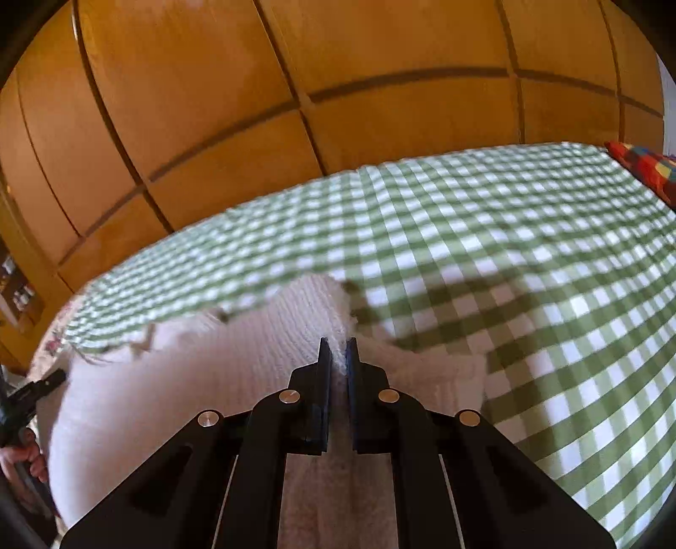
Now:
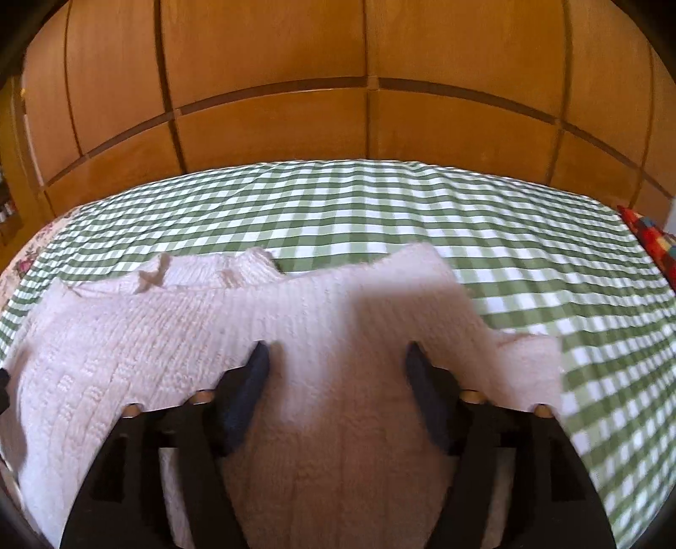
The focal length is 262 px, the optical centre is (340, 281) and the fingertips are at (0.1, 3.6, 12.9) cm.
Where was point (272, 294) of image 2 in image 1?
[209, 348]
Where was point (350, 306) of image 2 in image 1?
[257, 348]
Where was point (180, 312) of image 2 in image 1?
[151, 373]
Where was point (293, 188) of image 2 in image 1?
[247, 235]
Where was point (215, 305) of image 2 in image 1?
[173, 363]
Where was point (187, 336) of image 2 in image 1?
[158, 391]
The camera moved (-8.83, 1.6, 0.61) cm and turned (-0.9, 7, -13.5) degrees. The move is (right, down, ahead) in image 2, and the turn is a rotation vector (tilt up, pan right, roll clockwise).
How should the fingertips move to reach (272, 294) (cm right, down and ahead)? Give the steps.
Match in image 1: (209, 348)
Lens distortion: too large to triangulate
Depth ≈ 15.6 cm
Right of the camera = (x - centre x) · depth / focal length = (272 - 340) · 15.6 / 262 = -4.0 cm
Down from the camera = (y - centre y) · depth / focal length = (294 - 281) · 15.6 / 262 = 0.8 cm
From the fingertips = (right, down, depth) - fingertips = (-4.0, 0.8, 15.6) - (0.1, 3.6, 12.9) = (-4.1, -2.8, 2.7) cm
Between the fingers? no
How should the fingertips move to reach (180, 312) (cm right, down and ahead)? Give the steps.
Match in image 1: (151, 373)
Lens distortion: too large to triangulate
Depth ≈ 15.1 cm
Right of the camera ≈ -10.8 cm
Down from the camera ≈ 2.1 cm
From the fingertips = (right, down, depth) - fingertips = (-10.8, 2.1, 15.1) - (0.1, 3.6, 12.9) = (-10.9, -1.5, 2.2) cm
Between the fingers? no
